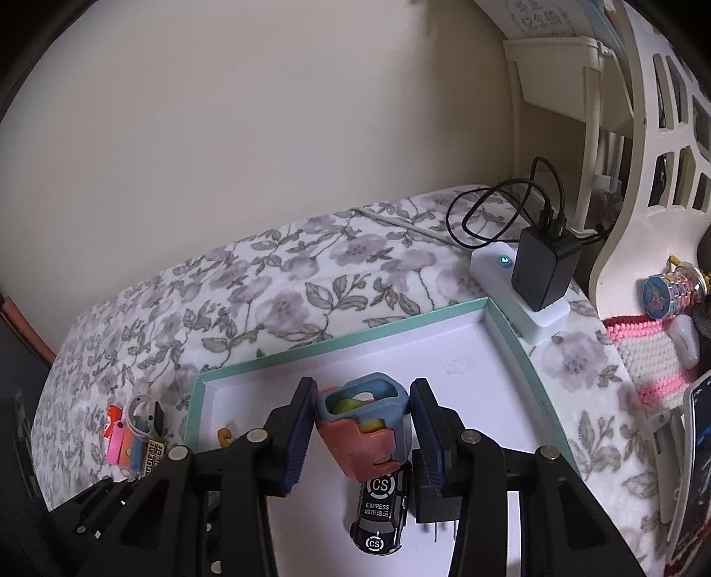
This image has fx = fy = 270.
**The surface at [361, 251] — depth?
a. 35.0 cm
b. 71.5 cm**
a

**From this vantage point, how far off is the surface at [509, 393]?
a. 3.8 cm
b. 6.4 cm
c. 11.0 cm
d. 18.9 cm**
d

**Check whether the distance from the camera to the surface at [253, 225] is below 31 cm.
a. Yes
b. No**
b

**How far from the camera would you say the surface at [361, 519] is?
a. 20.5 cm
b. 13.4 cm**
b

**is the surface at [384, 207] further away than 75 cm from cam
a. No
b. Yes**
a

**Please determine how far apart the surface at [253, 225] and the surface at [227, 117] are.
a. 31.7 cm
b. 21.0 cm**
b

